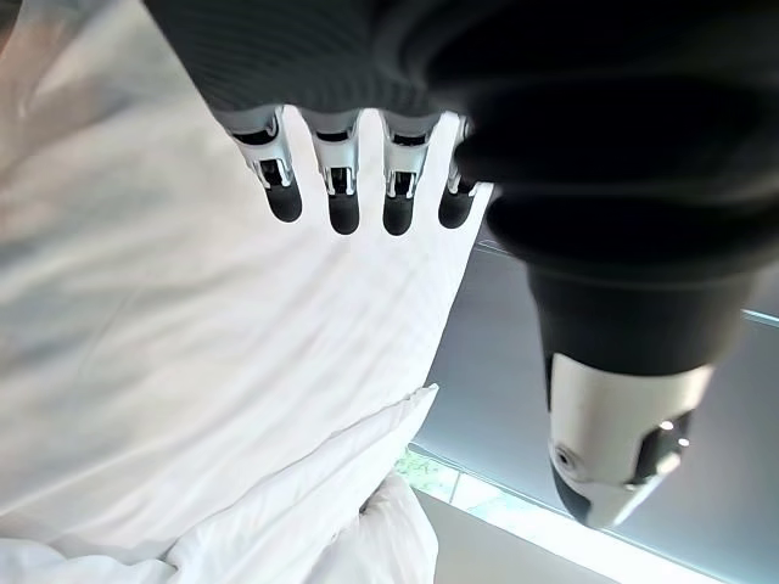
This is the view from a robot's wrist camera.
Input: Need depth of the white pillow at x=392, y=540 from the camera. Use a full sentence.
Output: The camera is separated from the white pillow at x=392, y=540 by 833 millimeters.
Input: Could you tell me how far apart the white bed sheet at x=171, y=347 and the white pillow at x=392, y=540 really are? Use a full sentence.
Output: The straight-line distance between the white bed sheet at x=171, y=347 and the white pillow at x=392, y=540 is 782 millimeters.
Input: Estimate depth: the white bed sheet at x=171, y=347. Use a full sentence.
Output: Relative to the camera, the white bed sheet at x=171, y=347 sits at a depth of 223 millimeters.
